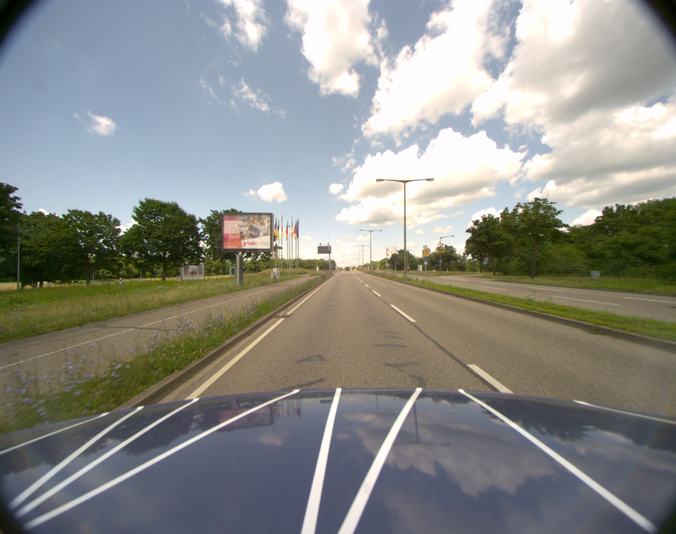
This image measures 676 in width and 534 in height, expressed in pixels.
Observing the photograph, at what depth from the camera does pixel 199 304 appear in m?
9.98

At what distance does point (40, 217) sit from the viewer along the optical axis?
1551 inches

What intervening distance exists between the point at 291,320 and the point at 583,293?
17.8m

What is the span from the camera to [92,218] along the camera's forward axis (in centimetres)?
3573

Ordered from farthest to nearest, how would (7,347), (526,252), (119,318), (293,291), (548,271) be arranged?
(526,252) > (548,271) > (293,291) > (119,318) > (7,347)

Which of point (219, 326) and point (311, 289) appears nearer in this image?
point (219, 326)

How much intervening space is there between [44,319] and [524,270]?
157 feet

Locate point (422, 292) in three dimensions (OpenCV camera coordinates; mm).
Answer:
(4901, 1375, 13995)

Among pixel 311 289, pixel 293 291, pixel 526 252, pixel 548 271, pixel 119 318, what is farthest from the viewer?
pixel 526 252

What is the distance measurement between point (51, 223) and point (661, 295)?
233 ft

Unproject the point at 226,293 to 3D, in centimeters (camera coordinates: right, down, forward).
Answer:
(-638, 138, 1337)

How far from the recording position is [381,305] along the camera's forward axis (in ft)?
32.9

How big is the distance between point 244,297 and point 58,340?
7510mm

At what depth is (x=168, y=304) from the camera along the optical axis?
925 cm

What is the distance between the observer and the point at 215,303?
34.1 ft

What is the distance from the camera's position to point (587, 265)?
27.6 meters

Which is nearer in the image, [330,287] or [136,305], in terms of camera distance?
[136,305]

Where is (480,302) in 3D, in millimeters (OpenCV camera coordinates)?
(5494, 1270, 9247)

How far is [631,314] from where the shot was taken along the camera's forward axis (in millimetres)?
7757

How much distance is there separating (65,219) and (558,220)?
239 feet

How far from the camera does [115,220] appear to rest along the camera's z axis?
129ft

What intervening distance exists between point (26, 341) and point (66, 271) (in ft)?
159

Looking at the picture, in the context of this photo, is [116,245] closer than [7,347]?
No
